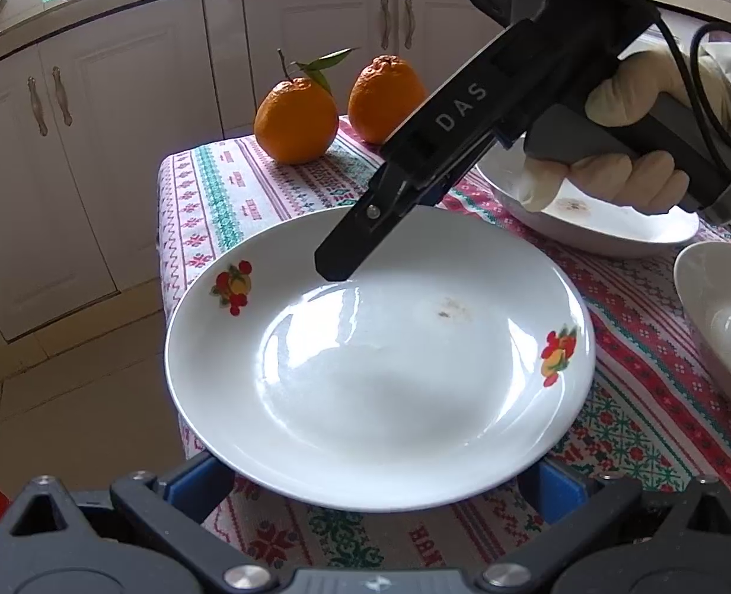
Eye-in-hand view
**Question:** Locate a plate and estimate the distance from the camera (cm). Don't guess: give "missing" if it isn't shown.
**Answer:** (377, 360), 19 cm

